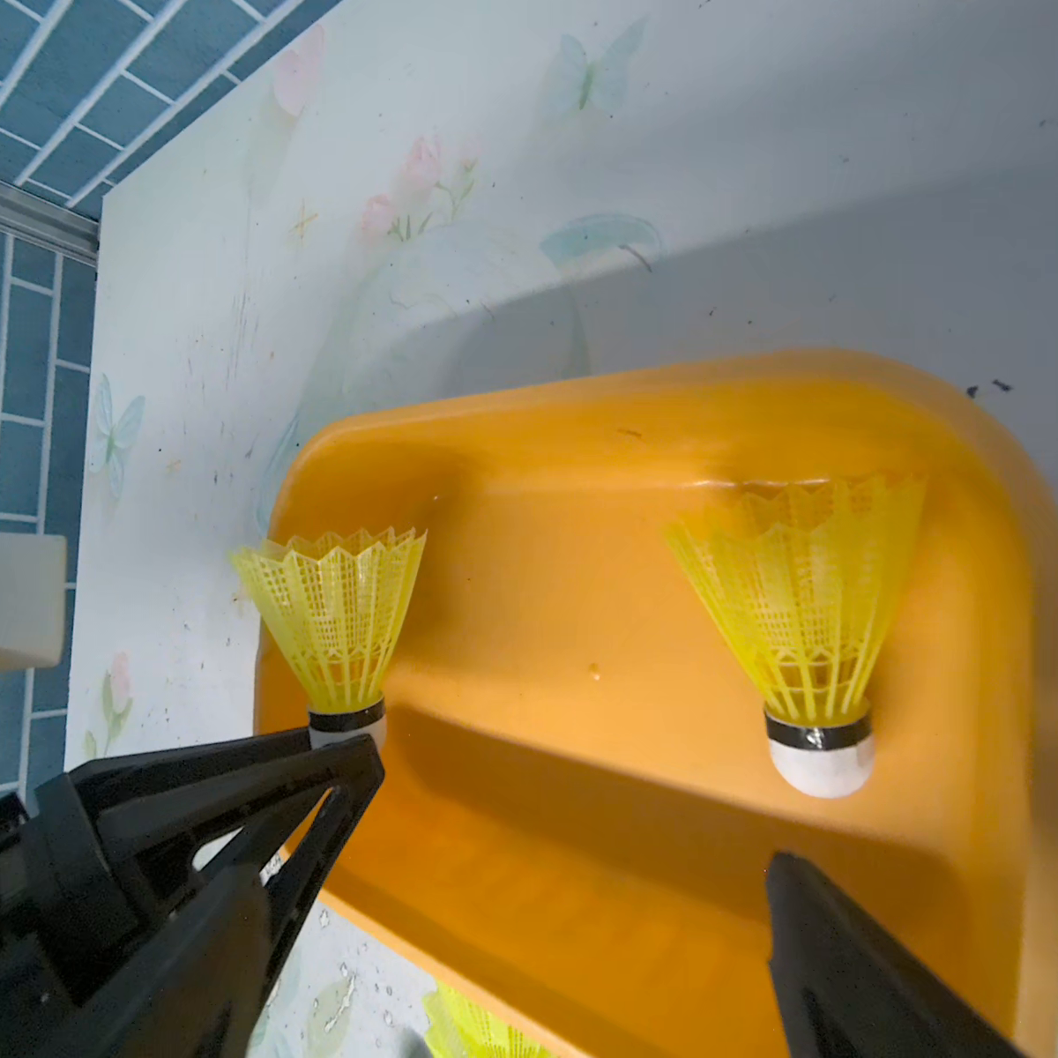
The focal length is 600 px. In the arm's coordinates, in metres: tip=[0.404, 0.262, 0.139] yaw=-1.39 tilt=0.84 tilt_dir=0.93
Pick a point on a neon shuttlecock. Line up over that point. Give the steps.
Neon shuttlecock: at (793, 563)
Spot straight below the gripper: (735, 754)
Offset right in the picture ≈ 0.028 m
Offset up in the picture ≈ 0.053 m
Picture right, in the arm's axes = (cos(yaw), sin(yaw)) = (cos(-1.39), sin(-1.39)) = (0.180, -0.984)
Picture up, in the arm's axes = (-sin(yaw), cos(yaw)) = (0.984, 0.180)
Move = offset right * picture right + offset up * picture up = 0.028 * (0.180, -0.984) + 0.053 * (0.984, 0.180) = (0.057, -0.018) m
Target = tip + move = (0.404, 0.262) + (0.057, -0.018) = (0.461, 0.244) m
Distance to move = sqrt(0.057^2 + (-0.018)^2) = 0.060 m
Lined up before the move (within 0.02 m)? 0.060 >= 0.02, so no
